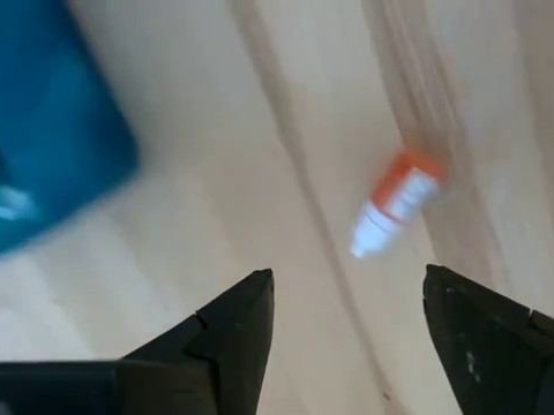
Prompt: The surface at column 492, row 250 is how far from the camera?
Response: About 0.167 meters from the camera.

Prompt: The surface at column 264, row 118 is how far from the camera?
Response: About 0.183 meters from the camera.

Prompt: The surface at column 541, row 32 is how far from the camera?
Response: About 0.132 meters from the camera.

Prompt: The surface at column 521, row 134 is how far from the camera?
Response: About 0.147 meters from the camera.

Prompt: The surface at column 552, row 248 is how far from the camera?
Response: About 0.158 meters from the camera.

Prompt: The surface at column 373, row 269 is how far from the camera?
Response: About 0.192 meters from the camera.

